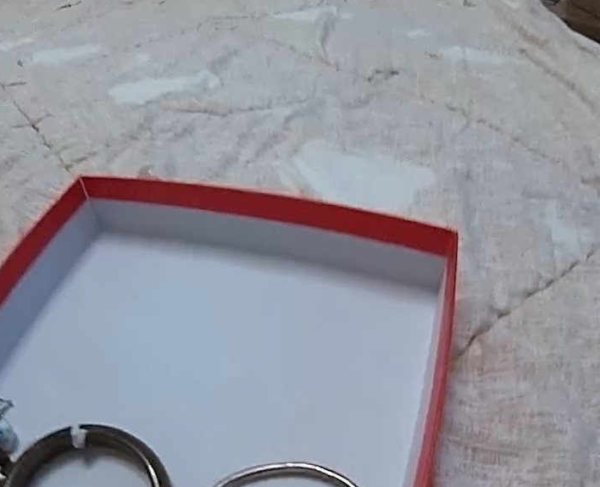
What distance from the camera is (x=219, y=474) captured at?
7.20 inches

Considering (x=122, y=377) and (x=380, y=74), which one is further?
(x=380, y=74)

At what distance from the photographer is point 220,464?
0.186m

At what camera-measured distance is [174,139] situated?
402 millimetres

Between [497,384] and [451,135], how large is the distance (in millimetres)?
235

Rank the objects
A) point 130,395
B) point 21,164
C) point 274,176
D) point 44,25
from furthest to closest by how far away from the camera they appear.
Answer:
point 44,25 → point 21,164 → point 274,176 → point 130,395

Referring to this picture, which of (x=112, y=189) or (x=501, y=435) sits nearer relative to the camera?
(x=501, y=435)

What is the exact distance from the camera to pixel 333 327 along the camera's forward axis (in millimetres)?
239

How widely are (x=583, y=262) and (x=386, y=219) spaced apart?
132 mm

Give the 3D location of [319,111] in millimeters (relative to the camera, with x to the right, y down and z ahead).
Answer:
(17, -114, 436)

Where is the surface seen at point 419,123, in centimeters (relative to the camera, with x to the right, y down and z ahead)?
(9.6, -10.1, 41.1)

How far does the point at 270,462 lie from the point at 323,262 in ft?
0.360

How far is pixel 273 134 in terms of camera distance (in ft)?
1.323

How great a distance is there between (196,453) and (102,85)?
467 mm

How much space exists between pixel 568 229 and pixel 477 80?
25.4cm

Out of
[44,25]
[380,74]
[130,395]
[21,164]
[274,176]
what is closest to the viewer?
[130,395]

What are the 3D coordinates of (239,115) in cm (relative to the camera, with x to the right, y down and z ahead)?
(-5.0, -11.2, 43.8)

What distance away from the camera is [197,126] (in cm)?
42.1

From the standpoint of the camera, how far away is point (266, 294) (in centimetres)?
25.5

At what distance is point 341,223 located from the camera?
0.251m

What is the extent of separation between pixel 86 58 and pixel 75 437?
1.939ft

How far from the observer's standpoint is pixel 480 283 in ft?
0.855
